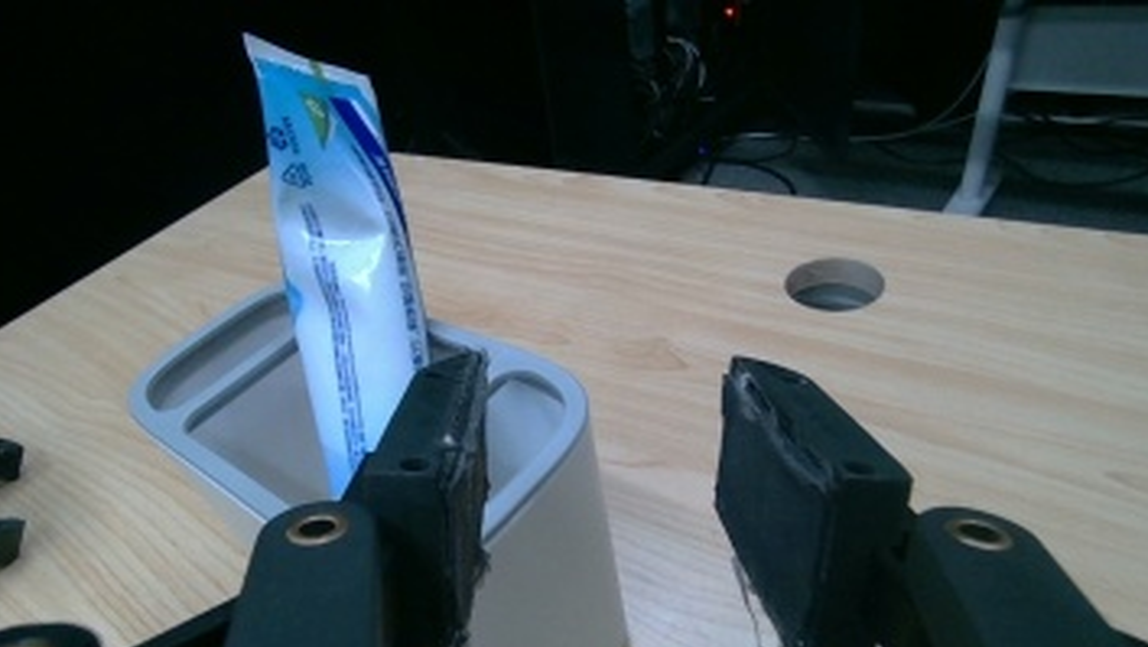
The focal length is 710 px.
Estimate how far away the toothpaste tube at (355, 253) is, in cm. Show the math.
Real size ≈ 3.8 cm
Endpoints: (284, 268), (409, 242)
Apparent size = √((409 - 284)² + (268 - 242)²) = 128 px
Distance from the camera = focal length · real size / apparent size = 710 · 3.8 / 128 = 21.1 cm
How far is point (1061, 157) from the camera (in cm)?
156.9
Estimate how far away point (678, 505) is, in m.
0.29
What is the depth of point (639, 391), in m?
0.34
